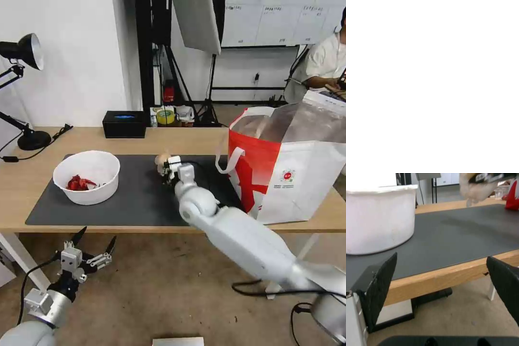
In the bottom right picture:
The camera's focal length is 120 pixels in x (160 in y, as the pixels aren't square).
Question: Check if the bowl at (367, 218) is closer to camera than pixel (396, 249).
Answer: Yes.

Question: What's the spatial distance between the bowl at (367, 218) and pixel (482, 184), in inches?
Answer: My estimate is 11.5 in.

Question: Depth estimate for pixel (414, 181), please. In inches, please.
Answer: Around 106.8 in.

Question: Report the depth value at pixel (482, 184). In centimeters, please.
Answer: Roughly 31.5 cm.

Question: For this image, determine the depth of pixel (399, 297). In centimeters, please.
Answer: It's about 19.6 cm away.

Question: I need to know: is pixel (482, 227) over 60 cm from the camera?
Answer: No.

